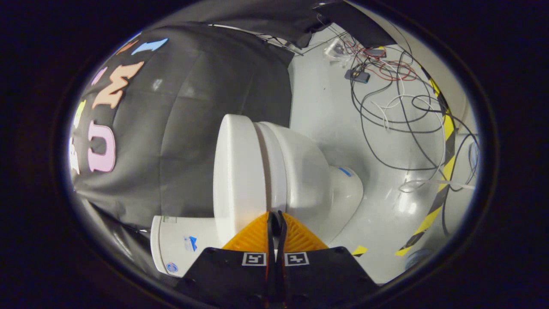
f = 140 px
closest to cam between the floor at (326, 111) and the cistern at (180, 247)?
the cistern
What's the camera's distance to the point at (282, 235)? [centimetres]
9 centimetres
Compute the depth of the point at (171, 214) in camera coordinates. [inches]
20 inches
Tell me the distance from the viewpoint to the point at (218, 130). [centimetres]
61 centimetres
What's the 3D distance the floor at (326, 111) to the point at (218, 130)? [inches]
21 inches
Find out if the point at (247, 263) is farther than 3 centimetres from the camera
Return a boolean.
true
